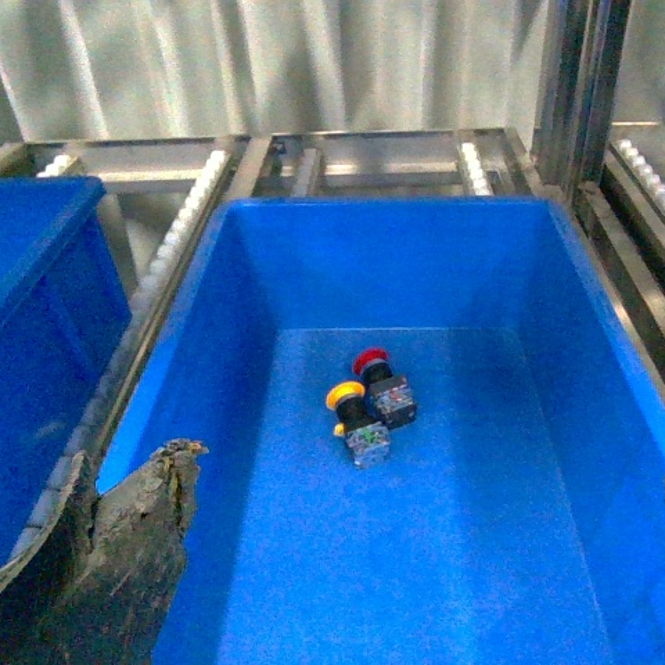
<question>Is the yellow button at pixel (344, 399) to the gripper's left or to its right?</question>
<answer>Left.</answer>
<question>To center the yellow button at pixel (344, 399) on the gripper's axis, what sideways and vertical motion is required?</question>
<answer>Left by 1.9 in, down by 10.0 in.</answer>
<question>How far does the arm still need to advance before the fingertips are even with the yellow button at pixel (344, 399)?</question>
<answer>14.4 in.</answer>
